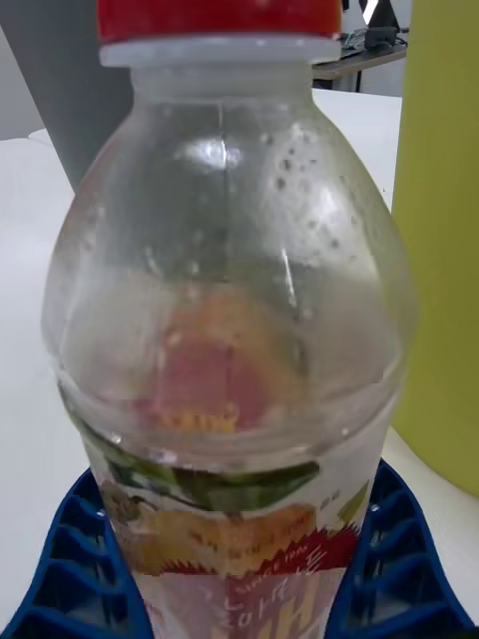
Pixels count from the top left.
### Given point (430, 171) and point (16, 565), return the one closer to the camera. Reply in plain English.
It looks like point (430, 171) is nearer.

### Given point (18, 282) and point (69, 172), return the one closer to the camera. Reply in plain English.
It looks like point (69, 172) is nearer.

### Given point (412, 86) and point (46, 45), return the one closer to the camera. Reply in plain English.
It looks like point (412, 86) is nearer.

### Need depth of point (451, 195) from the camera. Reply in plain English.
Roughly 129 mm from the viewpoint.

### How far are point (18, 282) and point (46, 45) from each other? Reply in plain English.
Estimated: 216 mm.

